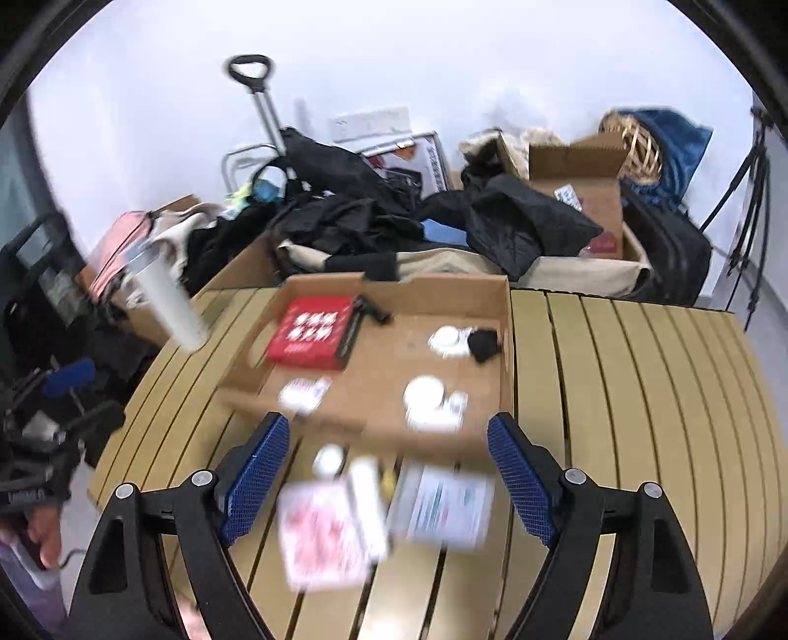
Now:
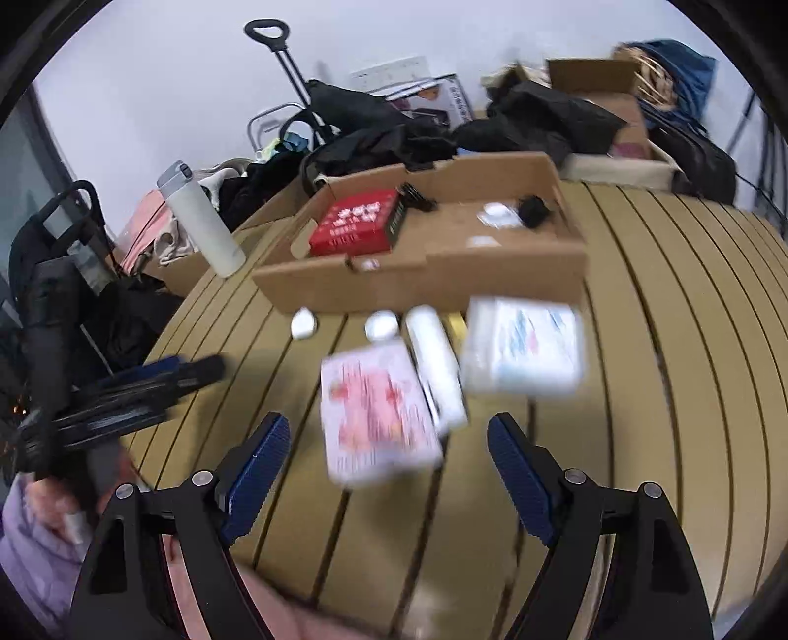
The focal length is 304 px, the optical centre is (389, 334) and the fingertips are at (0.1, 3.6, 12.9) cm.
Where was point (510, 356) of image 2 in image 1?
[424, 523]
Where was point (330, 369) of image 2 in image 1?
[286, 498]
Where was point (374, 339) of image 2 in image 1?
[322, 475]
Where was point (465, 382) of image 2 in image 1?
[389, 532]
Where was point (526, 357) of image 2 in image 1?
[436, 526]
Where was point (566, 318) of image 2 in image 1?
[477, 494]
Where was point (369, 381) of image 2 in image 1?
[317, 517]
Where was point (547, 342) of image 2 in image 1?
[455, 515]
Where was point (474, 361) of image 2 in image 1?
[396, 523]
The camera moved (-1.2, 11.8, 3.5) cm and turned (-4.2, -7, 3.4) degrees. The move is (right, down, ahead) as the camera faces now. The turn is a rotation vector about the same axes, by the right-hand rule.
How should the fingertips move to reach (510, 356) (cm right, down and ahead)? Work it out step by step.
In image 1: (424, 523)
Lens distortion: too large to triangulate
Estimated depth ≈ 17.2 cm
Right of the camera ≈ 7.3 cm
Down from the camera ≈ 1.3 cm
Offset = (right, down, depth) − fingertips = (7.3, 1.3, 17.2) − (0.1, 3.6, 12.9) = (7.2, -2.3, 4.3) cm
Would closing now pinch that exact spot? no
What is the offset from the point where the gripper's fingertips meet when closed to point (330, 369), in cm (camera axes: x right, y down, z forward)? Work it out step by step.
In image 1: (286, 498)
Lens distortion: too large to triangulate
Estimated depth ≈ 23.9 cm
Right of the camera = (x − centre x) × depth ÷ focal length = (330 − 389) × 23.9 ÷ 304 = -4.6 cm
Down from the camera = (y − centre y) × depth ÷ focal length = (369 − 334) × 23.9 ÷ 304 = 2.8 cm
Offset = (right, down, depth) − fingertips = (-4.6, 2.8, 23.9) − (0.1, 3.6, 12.9) = (-4.7, -0.8, 11.0) cm
Would closing now pinch that exact spot? no
